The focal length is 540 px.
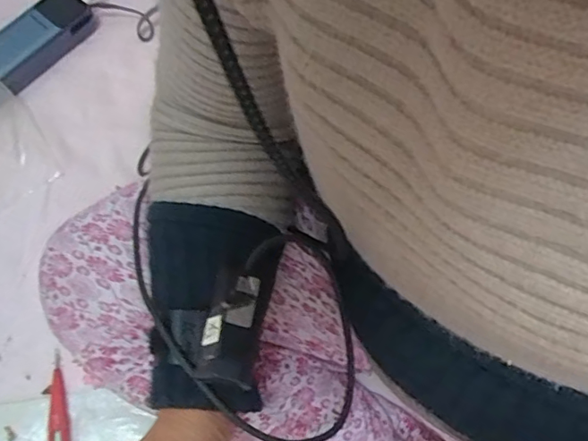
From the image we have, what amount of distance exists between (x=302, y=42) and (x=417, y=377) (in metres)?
0.230

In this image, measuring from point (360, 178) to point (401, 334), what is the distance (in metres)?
0.157

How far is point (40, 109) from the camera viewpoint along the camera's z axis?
568 millimetres

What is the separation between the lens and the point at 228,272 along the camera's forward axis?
34.8 centimetres

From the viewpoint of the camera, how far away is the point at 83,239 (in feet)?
1.319

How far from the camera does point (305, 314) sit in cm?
41.5

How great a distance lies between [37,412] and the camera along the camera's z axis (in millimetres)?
458

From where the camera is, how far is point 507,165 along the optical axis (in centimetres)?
16.6

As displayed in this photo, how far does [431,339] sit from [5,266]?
40.8cm

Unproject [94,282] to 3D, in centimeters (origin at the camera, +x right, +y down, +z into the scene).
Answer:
(-14.9, 4.6, 38.5)

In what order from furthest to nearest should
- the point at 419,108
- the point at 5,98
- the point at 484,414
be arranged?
1. the point at 5,98
2. the point at 484,414
3. the point at 419,108

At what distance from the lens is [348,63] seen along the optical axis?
202 millimetres

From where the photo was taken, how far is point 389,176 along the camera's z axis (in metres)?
0.211

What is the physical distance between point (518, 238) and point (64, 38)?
0.575m

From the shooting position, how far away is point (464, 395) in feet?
1.090

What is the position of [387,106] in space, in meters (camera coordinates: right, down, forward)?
(0.032, -0.040, 0.200)

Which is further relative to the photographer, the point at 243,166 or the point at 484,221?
the point at 243,166

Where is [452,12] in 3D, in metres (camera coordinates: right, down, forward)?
(0.044, -0.059, 0.163)

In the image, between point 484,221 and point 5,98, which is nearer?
point 484,221

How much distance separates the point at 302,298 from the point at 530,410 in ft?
0.538

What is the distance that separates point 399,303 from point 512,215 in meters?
0.178

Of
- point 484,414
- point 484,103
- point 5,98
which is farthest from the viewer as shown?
point 5,98

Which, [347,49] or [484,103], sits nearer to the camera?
[484,103]
